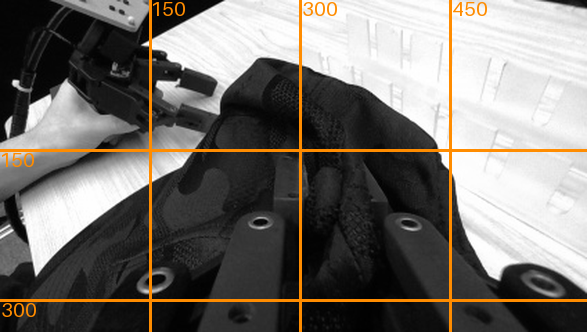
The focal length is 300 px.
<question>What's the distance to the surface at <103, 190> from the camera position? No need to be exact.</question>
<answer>0.30 m</answer>
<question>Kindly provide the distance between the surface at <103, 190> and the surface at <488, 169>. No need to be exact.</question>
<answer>0.34 m</answer>
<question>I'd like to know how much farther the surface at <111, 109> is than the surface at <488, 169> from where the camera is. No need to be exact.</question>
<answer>0.07 m</answer>
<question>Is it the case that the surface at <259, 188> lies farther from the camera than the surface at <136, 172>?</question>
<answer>Nope</answer>
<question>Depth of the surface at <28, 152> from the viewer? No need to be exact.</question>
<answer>0.30 m</answer>
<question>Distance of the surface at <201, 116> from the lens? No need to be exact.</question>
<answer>0.30 m</answer>
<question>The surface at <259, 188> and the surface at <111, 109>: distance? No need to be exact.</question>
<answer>0.23 m</answer>
